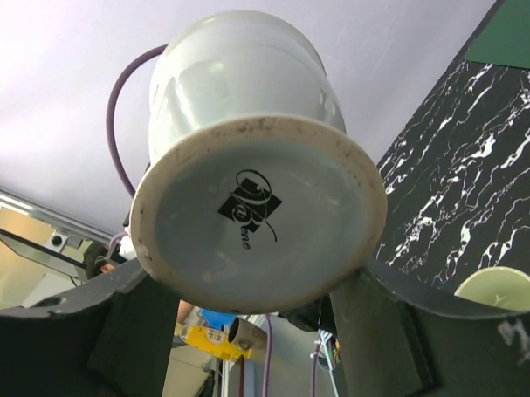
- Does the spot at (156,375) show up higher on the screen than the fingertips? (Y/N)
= N
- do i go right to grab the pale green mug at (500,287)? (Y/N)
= Y
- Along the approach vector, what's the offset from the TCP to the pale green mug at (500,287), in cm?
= 5.5
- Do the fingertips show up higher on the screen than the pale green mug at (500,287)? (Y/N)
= Y
